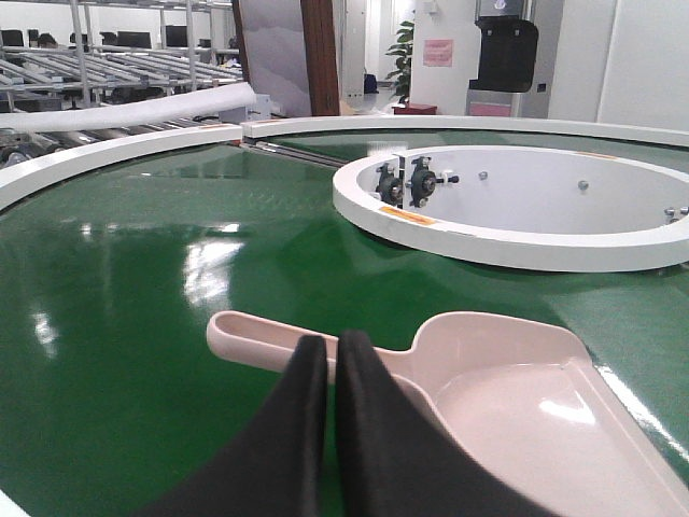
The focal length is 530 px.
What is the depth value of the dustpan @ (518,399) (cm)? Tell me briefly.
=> The dustpan @ (518,399) is at a depth of 38.6 centimetres.
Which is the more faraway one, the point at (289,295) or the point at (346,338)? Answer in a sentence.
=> Ranking the point at (289,295) and the point at (346,338) by depth, the farther comes out as the point at (289,295).
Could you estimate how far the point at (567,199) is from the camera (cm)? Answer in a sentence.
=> Looking through the camera, the point at (567,199) is about 108.9 centimetres away.
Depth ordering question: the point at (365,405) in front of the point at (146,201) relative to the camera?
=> yes
